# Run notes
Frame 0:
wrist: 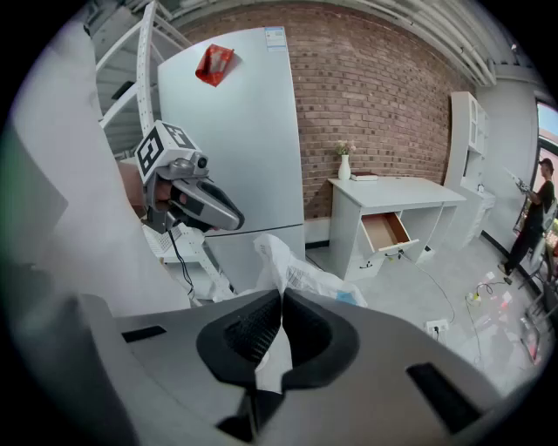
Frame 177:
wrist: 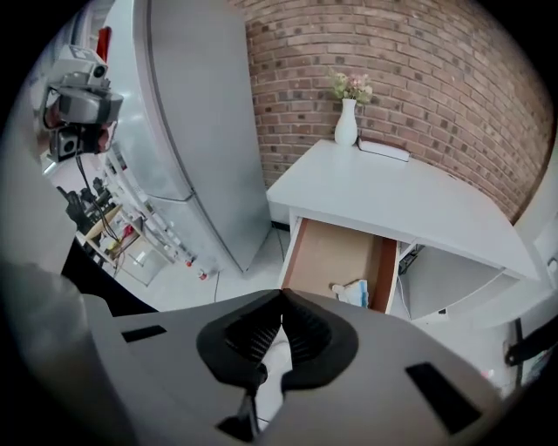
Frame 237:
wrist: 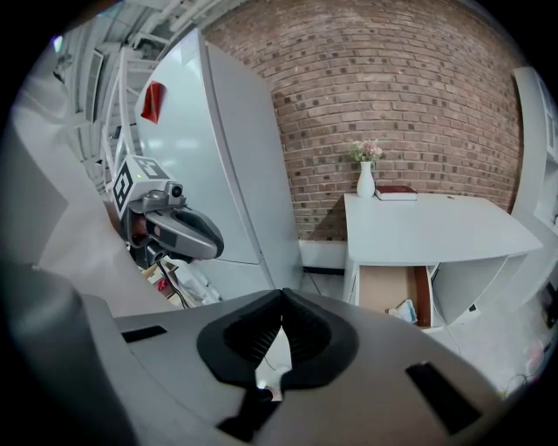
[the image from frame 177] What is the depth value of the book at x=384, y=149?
0.45 metres
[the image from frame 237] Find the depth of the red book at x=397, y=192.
0.62 metres
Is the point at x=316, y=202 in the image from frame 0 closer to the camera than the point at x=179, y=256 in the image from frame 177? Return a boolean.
False
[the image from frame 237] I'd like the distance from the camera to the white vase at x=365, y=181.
0.71 metres
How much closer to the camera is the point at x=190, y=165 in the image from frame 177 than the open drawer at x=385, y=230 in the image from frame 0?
0.44 metres
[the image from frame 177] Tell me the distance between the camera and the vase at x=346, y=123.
0.50 metres
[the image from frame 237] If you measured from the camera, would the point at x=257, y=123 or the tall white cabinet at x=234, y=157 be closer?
The tall white cabinet at x=234, y=157
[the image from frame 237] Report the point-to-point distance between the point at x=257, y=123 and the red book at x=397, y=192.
0.85 metres
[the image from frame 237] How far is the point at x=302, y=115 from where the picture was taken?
0.74 metres
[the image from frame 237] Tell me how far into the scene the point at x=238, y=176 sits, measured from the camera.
0.41 metres
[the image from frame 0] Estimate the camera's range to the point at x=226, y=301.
0.08 metres
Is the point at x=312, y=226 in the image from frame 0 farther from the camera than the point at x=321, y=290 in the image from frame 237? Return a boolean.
True
